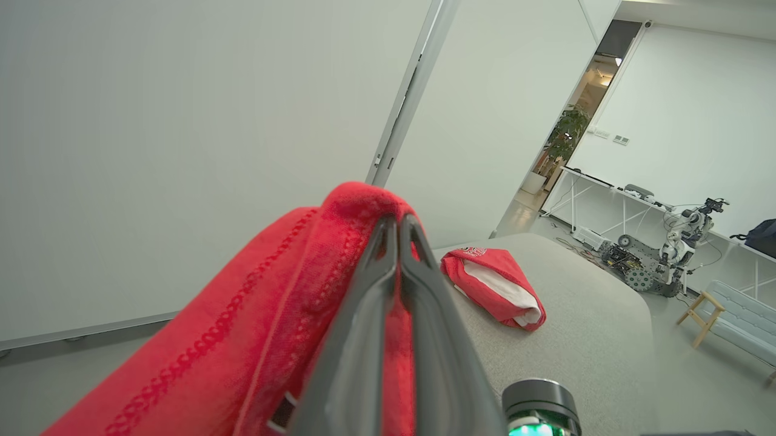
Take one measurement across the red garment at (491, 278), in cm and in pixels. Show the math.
Physical size ≈ 19.0 cm
Edge pixels: (462, 249), (539, 326)
Size in pixels = √((539 − 462)² + (326 − 249)²) = 109 px
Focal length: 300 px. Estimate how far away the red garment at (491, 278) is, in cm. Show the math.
Distance = focal length × physical size ÷ size in pixels = 300 × 19.0 ÷ 109 = 52.3 cm
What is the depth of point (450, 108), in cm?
88.9
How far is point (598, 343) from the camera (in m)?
0.58
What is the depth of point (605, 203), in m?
3.63
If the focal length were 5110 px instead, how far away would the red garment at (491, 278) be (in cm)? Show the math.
Distance = focal length × physical size ÷ size in pixels = 5110 × 19.0 ÷ 109 = 890.7 cm
